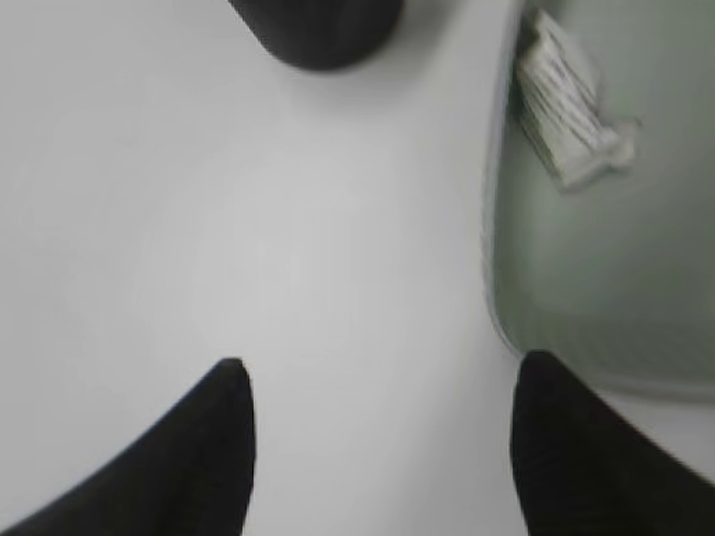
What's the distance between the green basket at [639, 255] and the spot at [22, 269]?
298 mm

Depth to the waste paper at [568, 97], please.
275 mm

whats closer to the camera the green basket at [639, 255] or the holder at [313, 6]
the holder

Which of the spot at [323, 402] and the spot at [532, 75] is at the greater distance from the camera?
the spot at [323, 402]

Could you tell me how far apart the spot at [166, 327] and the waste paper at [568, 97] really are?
214 mm

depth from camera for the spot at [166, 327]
337 mm

